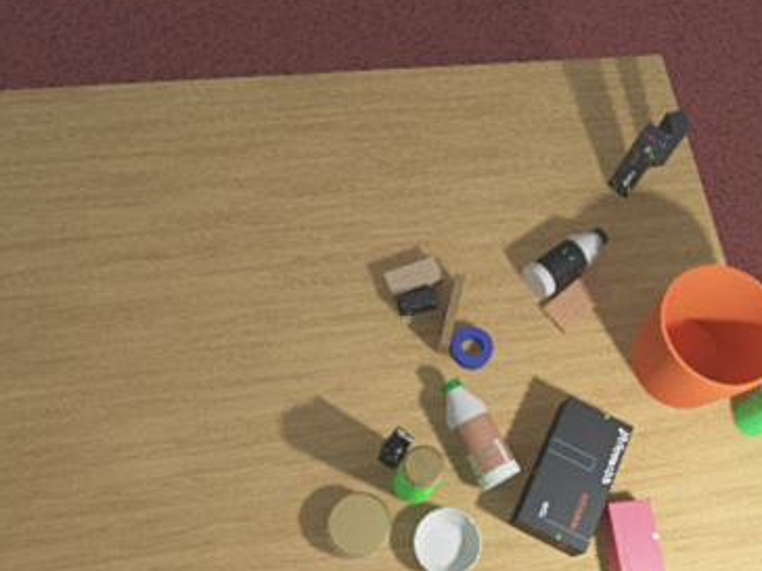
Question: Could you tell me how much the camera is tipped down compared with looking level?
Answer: 67 degrees

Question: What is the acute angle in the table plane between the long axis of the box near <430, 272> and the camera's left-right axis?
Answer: 22 degrees

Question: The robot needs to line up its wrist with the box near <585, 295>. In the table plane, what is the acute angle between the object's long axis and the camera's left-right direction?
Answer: 41 degrees

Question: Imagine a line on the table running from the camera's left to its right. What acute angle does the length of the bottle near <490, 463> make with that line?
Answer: 64 degrees

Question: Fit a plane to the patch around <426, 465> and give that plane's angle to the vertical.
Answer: 90 degrees

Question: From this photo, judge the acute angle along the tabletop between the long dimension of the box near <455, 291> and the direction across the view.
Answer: 76 degrees

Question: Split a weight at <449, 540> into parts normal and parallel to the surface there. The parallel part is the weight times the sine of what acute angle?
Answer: 1 degree

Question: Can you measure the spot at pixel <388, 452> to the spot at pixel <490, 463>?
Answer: 0.14 m

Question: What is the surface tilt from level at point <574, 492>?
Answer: 0 degrees

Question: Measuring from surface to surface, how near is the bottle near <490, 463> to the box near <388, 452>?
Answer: 0.06 m

